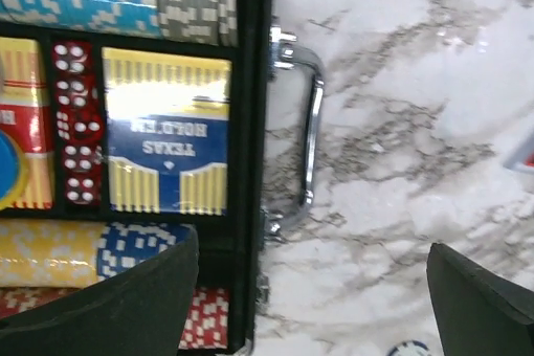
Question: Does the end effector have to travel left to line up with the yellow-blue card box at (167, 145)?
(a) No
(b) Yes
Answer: (b)

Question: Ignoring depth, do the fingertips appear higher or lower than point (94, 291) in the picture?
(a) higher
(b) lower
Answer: (a)

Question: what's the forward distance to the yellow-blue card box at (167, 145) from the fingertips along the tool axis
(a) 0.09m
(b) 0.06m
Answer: (a)

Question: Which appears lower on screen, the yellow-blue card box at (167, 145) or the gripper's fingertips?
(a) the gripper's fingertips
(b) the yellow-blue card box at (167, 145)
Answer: (a)

